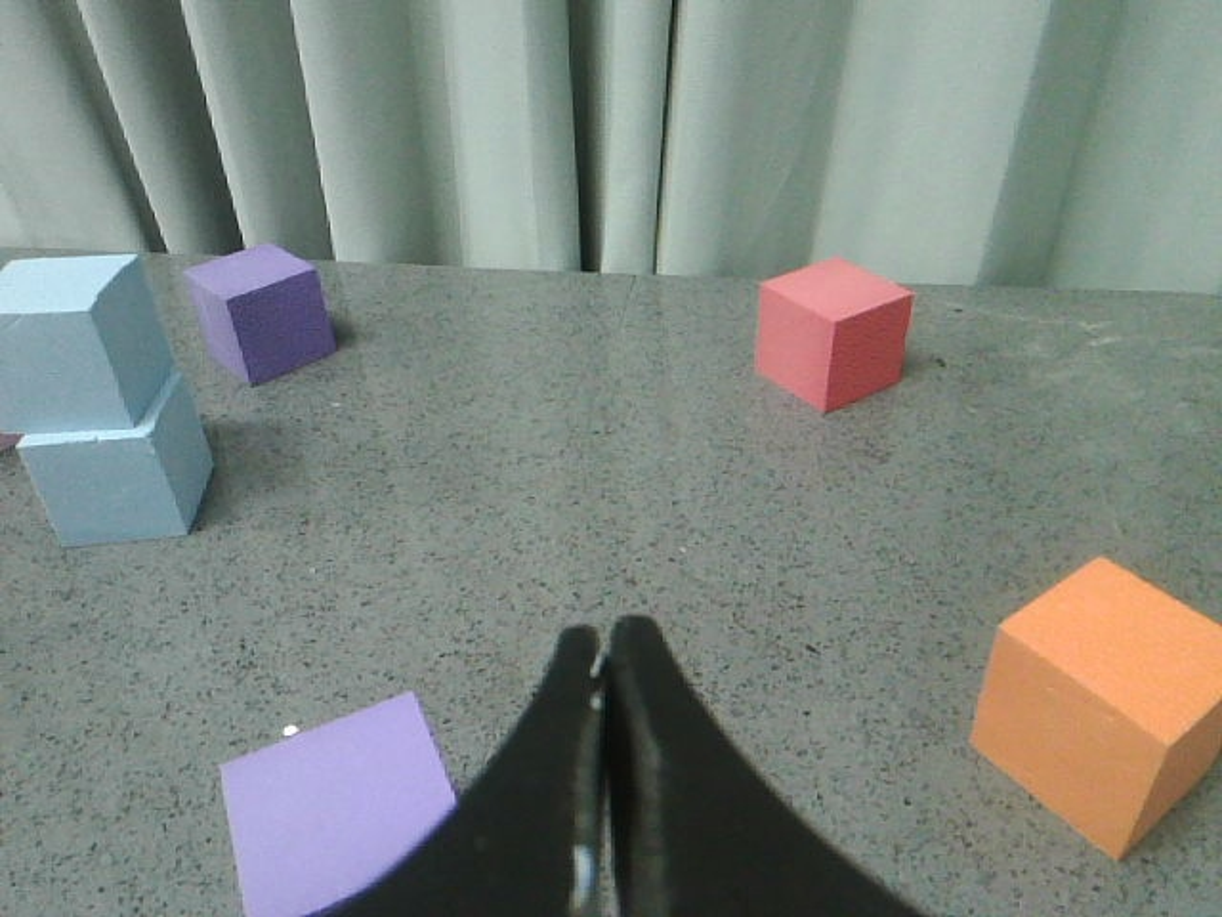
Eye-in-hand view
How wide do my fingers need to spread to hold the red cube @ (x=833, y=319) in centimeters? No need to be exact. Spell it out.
Eight centimetres.
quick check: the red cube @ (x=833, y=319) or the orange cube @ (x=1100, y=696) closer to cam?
The orange cube.
